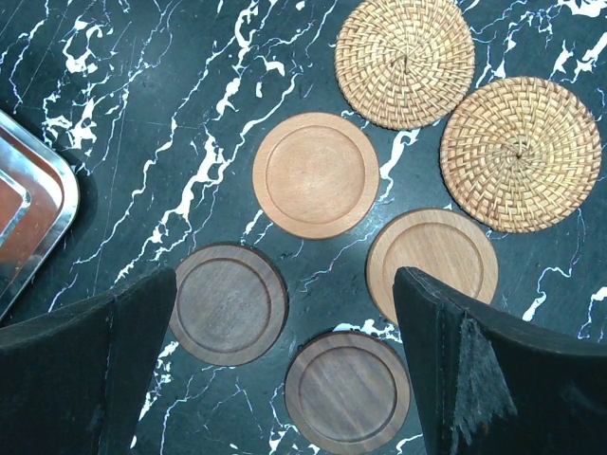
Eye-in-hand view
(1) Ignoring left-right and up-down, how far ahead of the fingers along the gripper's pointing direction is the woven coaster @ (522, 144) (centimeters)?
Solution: 12.4 cm
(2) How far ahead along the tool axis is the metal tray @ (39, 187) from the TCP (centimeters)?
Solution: 12.7 cm
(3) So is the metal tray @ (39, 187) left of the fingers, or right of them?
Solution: left
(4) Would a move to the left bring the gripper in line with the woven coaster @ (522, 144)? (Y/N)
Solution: N
